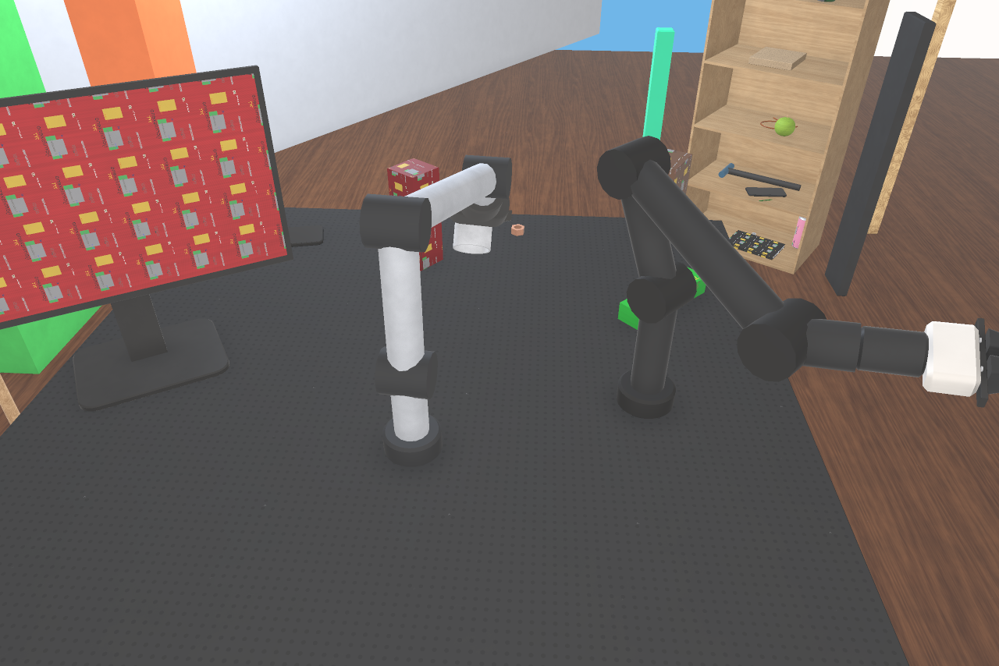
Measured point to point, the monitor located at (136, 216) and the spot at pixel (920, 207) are 336.9 cm apart.
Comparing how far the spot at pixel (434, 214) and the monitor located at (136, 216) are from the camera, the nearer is the spot at pixel (434, 214).
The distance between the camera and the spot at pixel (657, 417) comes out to 107.6 cm.
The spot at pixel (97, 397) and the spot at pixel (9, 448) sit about 12.8 cm from each other.
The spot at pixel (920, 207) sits 333.7 cm from the camera.
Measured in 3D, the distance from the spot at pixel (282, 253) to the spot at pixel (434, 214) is 41.7 cm.
